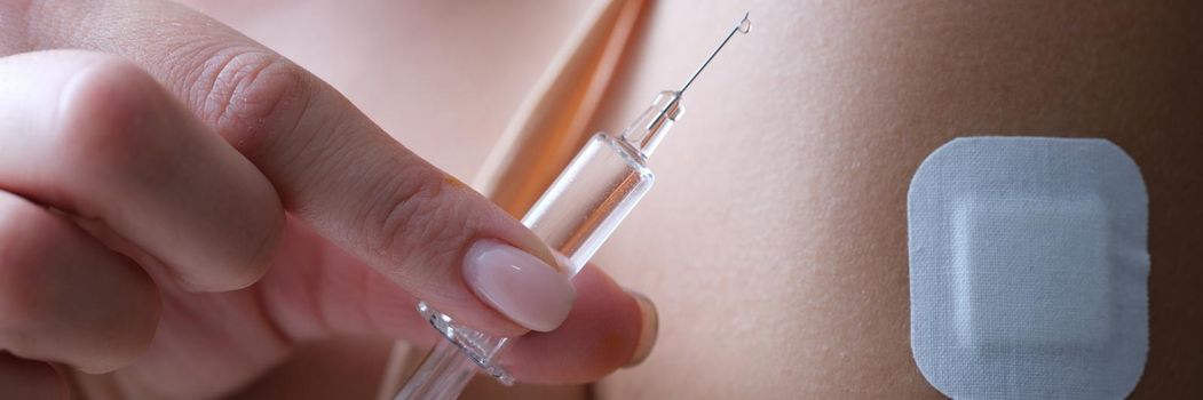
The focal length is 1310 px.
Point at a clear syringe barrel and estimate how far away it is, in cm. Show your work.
Pixel: (590, 198)
Edge pixels: (551, 248), (632, 146)
Size in pixels = √((632 − 551)² + (248 − 146)²) = 130 px
Actual size ≈ 1.5 cm
Distance from the camera = focal length × actual size ÷ size in pixels = 1310 × 1.5 ÷ 130 = 15.1 cm
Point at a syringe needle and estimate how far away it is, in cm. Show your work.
Pixel: (737, 29)
Edge pixels: (678, 95), (750, 13)
Size in pixels = √((750 − 678)² + (95 − 13)²) = 109 px
Actual size ≈ 1.3 cm
Distance from the camera = focal length × actual size ÷ size in pixels = 1310 × 1.3 ÷ 109 = 15.6 cm
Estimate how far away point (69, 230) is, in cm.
13.3
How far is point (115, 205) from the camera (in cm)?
13.3
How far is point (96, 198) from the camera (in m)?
0.132
